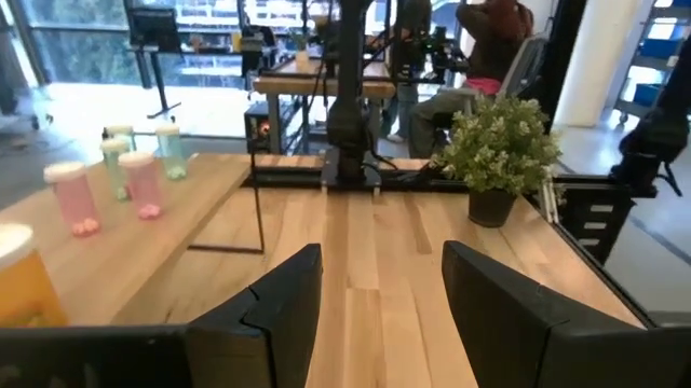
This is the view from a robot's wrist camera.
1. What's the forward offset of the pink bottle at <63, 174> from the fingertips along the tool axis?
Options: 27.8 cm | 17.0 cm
17.0 cm
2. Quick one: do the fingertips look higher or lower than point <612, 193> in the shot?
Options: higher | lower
lower
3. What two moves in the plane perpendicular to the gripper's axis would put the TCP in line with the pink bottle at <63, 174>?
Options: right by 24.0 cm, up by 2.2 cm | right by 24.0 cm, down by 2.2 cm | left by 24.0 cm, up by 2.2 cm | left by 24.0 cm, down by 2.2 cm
left by 24.0 cm, down by 2.2 cm
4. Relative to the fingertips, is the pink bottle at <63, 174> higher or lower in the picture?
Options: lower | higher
higher
